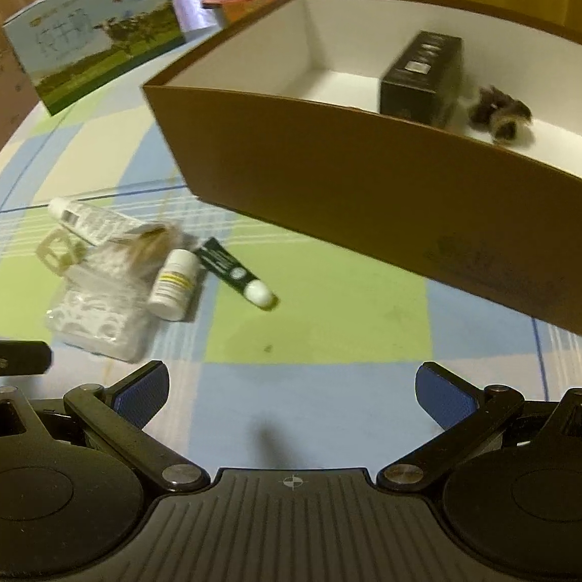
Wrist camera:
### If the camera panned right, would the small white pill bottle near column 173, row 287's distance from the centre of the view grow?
Yes.

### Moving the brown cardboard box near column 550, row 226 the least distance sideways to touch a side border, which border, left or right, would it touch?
Right.

